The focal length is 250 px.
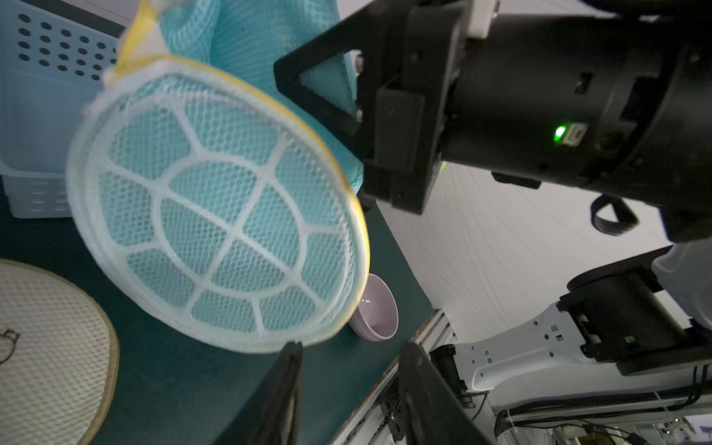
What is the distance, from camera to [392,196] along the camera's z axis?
10.6cm

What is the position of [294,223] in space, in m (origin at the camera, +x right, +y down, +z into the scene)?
(-0.030, 0.004, 0.134)

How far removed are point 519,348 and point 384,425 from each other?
0.25 meters

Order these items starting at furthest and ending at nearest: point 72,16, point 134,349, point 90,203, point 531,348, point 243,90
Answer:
point 72,16 → point 531,348 → point 134,349 → point 90,203 → point 243,90

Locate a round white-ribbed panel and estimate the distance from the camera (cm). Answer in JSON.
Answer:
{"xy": [216, 216], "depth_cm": 13.7}

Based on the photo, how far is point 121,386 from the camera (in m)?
0.24

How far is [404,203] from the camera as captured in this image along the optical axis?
4.12 inches

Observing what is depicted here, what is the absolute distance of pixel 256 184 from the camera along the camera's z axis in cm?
12.6

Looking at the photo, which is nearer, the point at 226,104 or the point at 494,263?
the point at 226,104

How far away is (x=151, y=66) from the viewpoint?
0.10 meters

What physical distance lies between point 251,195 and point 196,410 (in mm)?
269

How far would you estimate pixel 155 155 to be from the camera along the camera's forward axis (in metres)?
0.12

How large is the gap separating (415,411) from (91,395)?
0.882 feet

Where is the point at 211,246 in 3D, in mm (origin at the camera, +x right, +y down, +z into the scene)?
(-82, 17, 147)

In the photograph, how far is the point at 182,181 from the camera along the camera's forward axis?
12.9cm

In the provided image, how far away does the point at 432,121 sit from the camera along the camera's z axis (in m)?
0.08

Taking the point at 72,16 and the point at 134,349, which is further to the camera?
the point at 72,16

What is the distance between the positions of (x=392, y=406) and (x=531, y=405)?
48.1 cm
